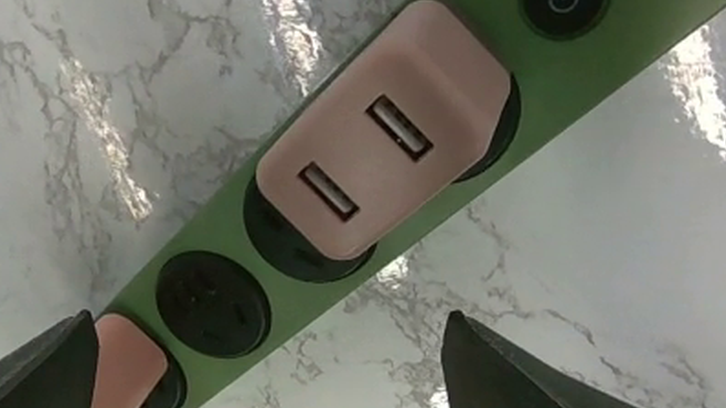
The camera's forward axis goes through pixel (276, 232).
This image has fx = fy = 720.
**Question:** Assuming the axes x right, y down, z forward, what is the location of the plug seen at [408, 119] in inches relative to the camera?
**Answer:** (0.9, -0.7, 4.6)

